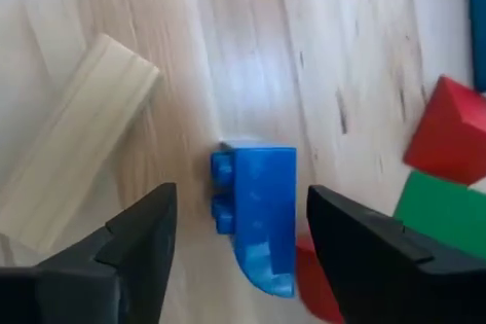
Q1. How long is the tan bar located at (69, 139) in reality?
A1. 7.6 cm

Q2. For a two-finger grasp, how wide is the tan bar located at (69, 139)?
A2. 2.3 cm

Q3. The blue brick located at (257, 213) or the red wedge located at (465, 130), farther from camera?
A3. The red wedge

